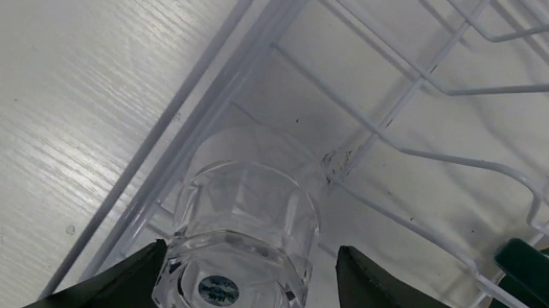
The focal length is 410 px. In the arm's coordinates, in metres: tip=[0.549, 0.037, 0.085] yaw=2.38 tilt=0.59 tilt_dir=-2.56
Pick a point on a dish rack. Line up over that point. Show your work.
Dish rack: at (391, 99)
Going straight down, the gripper lands at: (252, 252)
Error right in the picture ≈ 0.077 m
Error up in the picture ≈ 0.050 m
Picture right, in the arm's axes = (cos(yaw), sin(yaw)) = (cos(2.38), sin(2.38)) = (-0.724, 0.690)
Picture up, in the arm's axes = (-sin(yaw), cos(yaw)) = (-0.690, -0.724)
Move = error right × picture right + error up × picture up = 0.077 × (-0.724, 0.690) + 0.050 × (-0.690, -0.724) = (-0.090, 0.017) m
Target = tip + move = (0.549, 0.037) + (-0.090, 0.017) = (0.459, 0.054) m
Distance to move = √((-0.090)² + 0.017²) = 0.092 m
Already lined up (within 0.02 m)? 0.092 ≥ 0.02, so no
